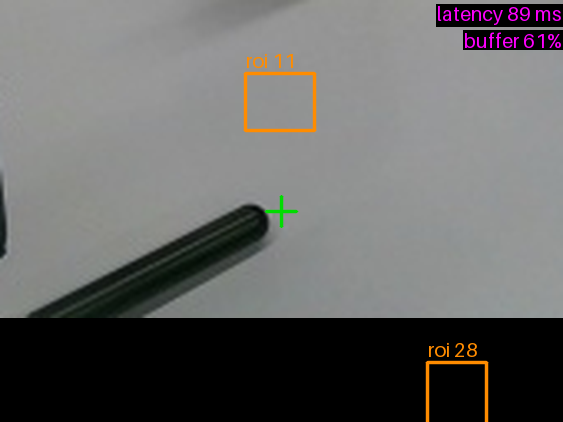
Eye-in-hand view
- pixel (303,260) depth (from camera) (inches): 8.9
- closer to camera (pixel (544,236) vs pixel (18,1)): pixel (544,236)
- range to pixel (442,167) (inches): 9.9
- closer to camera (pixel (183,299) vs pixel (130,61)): pixel (183,299)
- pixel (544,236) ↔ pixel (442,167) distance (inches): 1.5
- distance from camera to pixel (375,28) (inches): 11.5
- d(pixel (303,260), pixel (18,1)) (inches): 6.4
